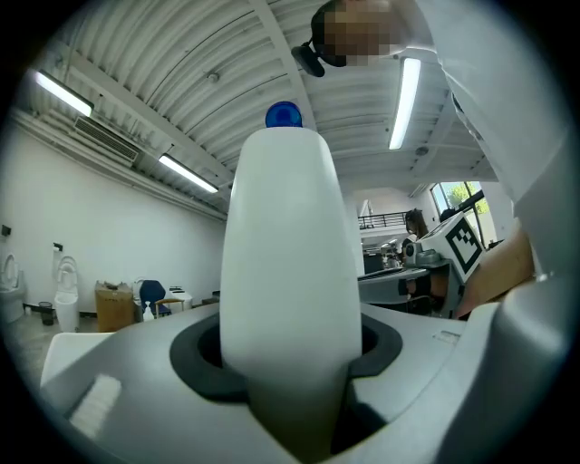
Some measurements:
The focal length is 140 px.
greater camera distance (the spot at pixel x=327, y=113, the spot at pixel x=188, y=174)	The spot at pixel x=188, y=174
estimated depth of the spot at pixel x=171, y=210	2.5 meters
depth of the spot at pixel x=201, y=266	3.2 meters
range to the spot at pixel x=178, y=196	2.4 meters
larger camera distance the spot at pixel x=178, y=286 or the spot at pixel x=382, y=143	The spot at pixel x=178, y=286
